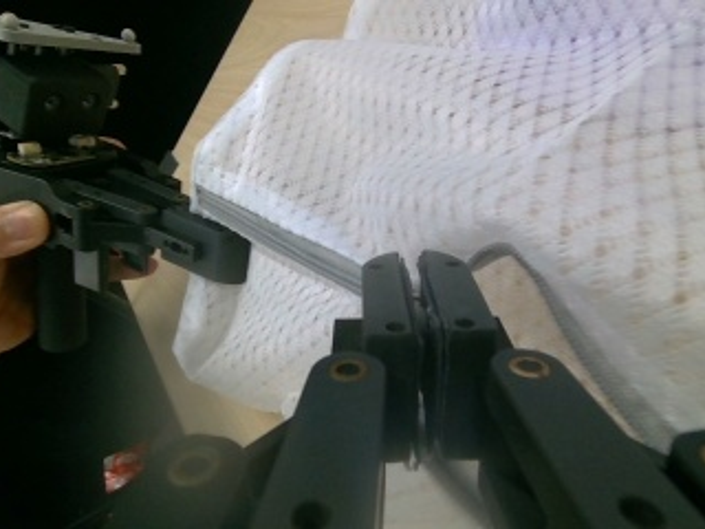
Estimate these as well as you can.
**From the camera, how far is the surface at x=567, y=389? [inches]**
Around 2.5 inches.

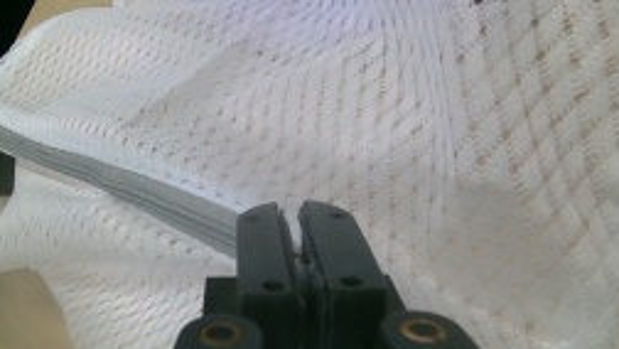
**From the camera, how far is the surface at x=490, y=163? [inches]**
Around 5.6 inches.

